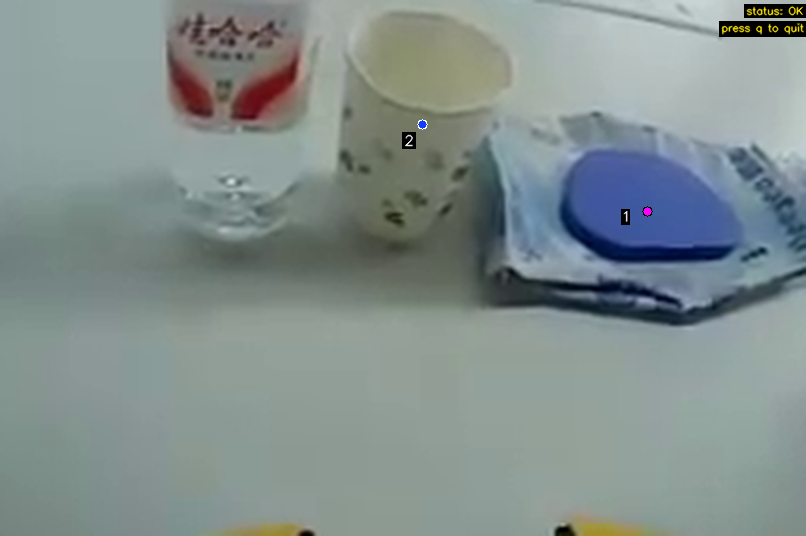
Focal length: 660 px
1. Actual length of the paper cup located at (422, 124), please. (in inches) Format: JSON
{"result_in": 3.8}
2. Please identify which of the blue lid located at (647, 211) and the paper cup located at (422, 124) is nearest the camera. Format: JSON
{"result": "paper cup"}
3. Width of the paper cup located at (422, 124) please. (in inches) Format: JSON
{"result_in": 2.0}
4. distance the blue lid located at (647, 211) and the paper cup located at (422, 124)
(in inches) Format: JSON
{"result_in": 5.9}
